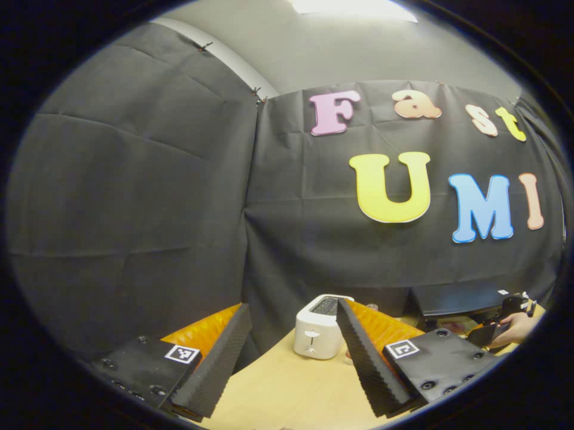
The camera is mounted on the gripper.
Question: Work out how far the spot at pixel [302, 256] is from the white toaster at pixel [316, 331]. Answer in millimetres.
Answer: 458

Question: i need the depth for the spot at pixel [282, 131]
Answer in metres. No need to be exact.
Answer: 1.04

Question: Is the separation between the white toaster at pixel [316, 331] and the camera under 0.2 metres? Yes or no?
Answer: No.

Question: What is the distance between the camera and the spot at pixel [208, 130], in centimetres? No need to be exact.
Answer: 75

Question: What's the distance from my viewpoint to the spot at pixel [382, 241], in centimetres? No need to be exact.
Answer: 70

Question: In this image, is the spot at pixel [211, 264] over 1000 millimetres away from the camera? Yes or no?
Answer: No.

